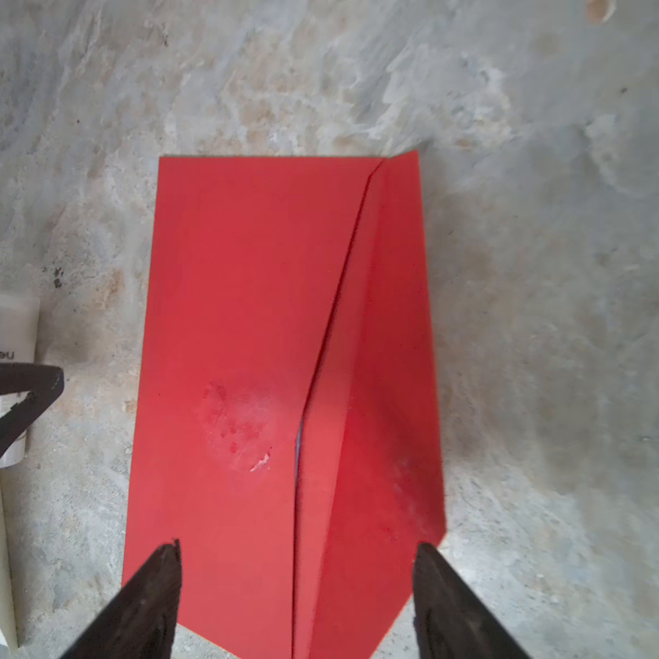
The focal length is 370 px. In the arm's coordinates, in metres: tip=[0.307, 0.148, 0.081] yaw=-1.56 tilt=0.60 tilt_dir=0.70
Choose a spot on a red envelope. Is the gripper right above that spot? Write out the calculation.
Red envelope: pixel (289, 351)
Spot straight below the gripper: (346, 480)
Offset right in the image ≈ -0.024 m
Offset up in the image ≈ 0.050 m
Image right, in the arm's axes = (cos(yaw), sin(yaw)) = (cos(-1.56), sin(-1.56)) = (0.011, -1.000)
Image up, in the arm's axes = (-sin(yaw), cos(yaw)) = (1.000, 0.011)
Move = offset right × image right + offset up × image up = -0.024 × (0.011, -1.000) + 0.050 × (1.000, 0.011) = (0.050, 0.025) m
New position = tip + move = (0.307, 0.148) + (0.050, 0.025) = (0.357, 0.173) m
Distance to move = √(0.050² + 0.025²) = 0.056 m
Lined up (within 0.02 m)? 0.056 ≥ 0.02, so no
